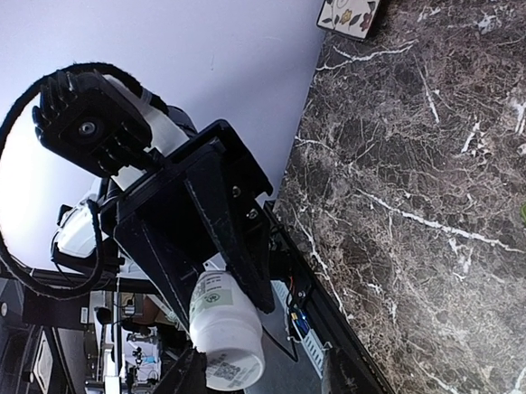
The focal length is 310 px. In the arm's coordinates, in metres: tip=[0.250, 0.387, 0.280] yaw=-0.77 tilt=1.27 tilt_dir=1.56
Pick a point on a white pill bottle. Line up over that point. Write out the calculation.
White pill bottle: at (226, 330)
Going straight down, the gripper lands at: (263, 362)
Error right in the picture ≈ -0.012 m
Error up in the picture ≈ 0.011 m
Picture right, in the arm's axes = (cos(yaw), sin(yaw)) = (cos(-0.77), sin(-0.77)) = (0.718, -0.696)
Picture up, in the arm's axes = (-sin(yaw), cos(yaw)) = (0.696, 0.718)
Move = error right × picture right + error up × picture up = -0.012 × (0.718, -0.696) + 0.011 × (0.696, 0.718) = (-0.001, 0.016) m
Goal = tip + move = (0.250, 0.387) + (-0.001, 0.016) = (0.249, 0.403) m
Distance to move = √((-0.001)² + 0.016²) = 0.016 m
Lined up before moving (within 0.02 m)? 0.016 < 0.02, so yes
